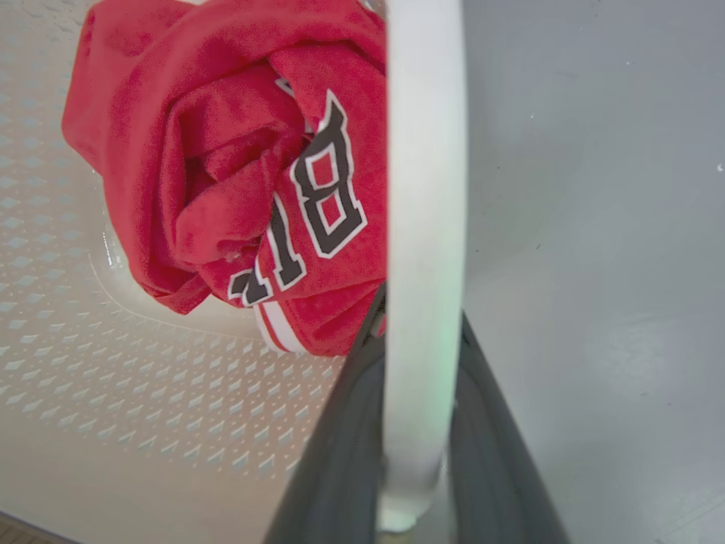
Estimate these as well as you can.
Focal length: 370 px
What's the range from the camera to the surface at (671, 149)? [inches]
About 8.1 in from the camera.
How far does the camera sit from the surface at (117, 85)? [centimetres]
Around 15.7 cm.
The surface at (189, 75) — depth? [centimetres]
14.8 cm or so.
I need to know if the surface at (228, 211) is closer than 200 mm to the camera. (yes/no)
Yes.
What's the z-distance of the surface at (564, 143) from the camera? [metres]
Maybe 0.226 m.
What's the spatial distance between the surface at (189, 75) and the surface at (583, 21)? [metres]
That's roughly 0.219 m.
